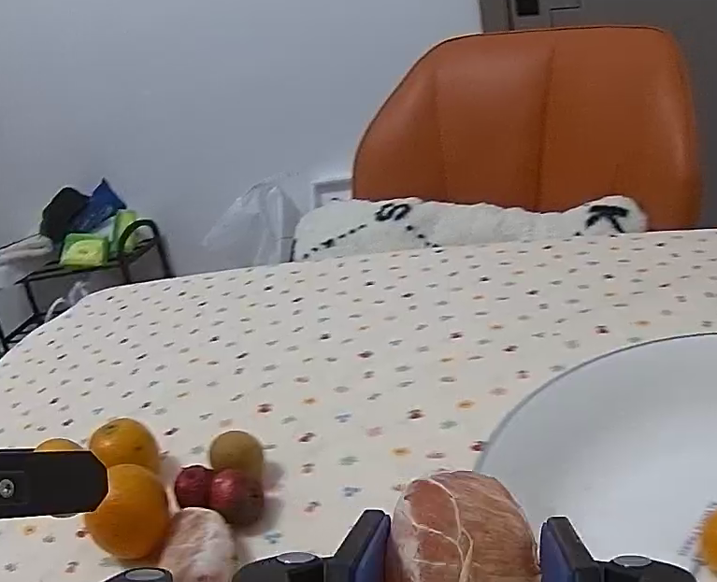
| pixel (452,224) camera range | 813 mm |
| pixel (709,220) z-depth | 1637 mm |
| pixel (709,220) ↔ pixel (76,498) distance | 1773 mm |
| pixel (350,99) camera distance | 1768 mm |
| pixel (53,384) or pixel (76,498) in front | pixel (76,498) |
